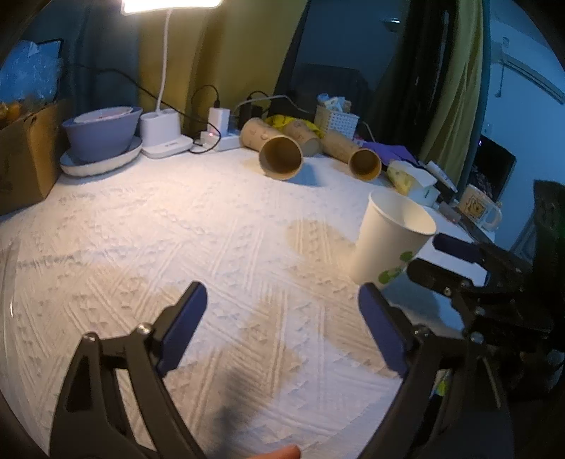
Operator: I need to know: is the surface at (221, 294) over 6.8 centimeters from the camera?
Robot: Yes
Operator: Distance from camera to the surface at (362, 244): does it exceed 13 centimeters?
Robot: Yes
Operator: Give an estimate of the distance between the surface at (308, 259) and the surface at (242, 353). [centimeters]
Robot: 11.6 centimeters
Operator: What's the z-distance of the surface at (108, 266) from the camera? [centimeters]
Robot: 14.3 centimeters
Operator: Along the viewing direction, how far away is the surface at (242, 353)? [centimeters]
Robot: 12.6 centimeters
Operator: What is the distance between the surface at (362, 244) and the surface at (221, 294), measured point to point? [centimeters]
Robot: 12.7 centimeters
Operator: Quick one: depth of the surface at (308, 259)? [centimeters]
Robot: 21.4 centimeters
